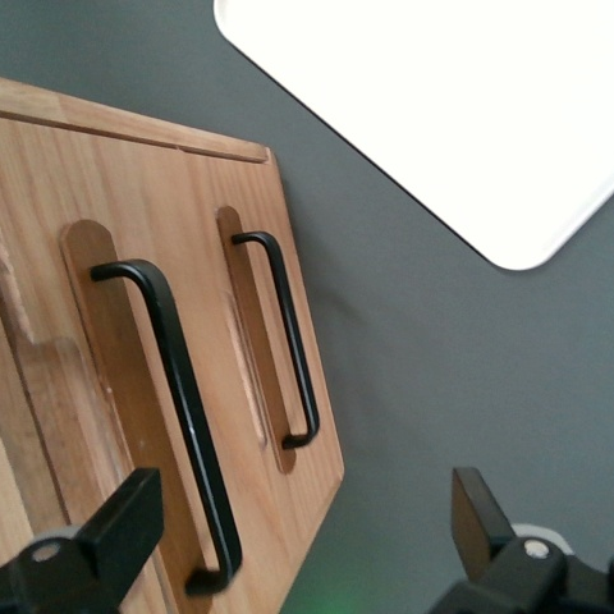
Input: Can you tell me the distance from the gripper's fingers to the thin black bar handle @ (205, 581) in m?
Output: roughly 0.130 meters
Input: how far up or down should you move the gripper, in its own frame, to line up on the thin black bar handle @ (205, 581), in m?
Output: 0.092 meters down
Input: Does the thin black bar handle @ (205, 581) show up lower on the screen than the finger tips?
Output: yes
